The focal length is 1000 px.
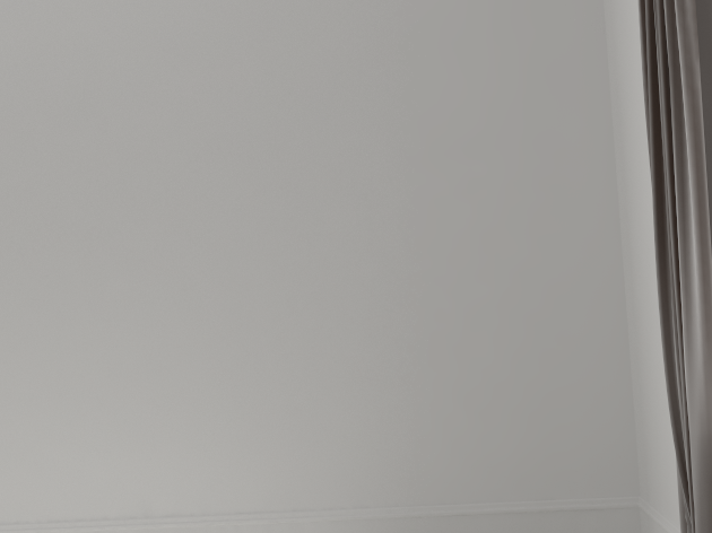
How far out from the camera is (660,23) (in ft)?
8.39

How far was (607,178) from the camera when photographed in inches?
152

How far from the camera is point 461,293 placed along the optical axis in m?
3.86

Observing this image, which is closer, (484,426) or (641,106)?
(641,106)

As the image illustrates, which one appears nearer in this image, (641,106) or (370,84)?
(641,106)

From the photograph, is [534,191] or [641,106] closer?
[641,106]

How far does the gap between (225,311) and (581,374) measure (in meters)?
1.39

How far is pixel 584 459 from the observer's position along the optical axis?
3.82 metres

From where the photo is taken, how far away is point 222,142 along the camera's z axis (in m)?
3.93

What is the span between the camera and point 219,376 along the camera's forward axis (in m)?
3.90

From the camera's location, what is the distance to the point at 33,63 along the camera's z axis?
3.99 metres

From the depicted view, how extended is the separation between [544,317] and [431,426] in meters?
0.60

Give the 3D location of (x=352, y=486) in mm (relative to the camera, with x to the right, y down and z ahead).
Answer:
(-16, 844, 3858)

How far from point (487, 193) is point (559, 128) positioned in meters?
0.37

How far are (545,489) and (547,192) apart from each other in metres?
1.13

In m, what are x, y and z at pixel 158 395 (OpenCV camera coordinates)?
(-0.77, 0.51, 3.91)

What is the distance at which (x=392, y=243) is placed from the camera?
12.7 feet

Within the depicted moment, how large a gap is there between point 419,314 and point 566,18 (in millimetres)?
1274

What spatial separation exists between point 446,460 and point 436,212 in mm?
948

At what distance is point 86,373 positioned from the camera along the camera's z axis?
3931 mm

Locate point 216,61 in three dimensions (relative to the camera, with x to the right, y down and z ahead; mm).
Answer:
(-552, -812, 3946)
